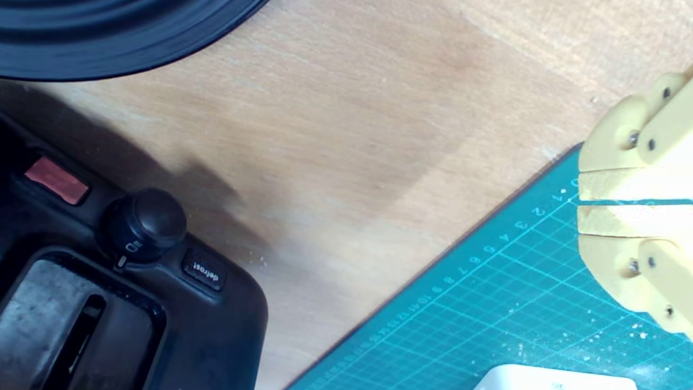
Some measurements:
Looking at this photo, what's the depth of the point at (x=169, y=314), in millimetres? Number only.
239

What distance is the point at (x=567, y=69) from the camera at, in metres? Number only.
0.24

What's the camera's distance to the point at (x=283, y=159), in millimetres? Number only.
287

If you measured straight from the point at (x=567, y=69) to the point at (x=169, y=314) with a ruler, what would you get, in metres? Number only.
0.25

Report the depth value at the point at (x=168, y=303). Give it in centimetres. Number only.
25

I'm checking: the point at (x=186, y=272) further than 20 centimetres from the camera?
Yes.

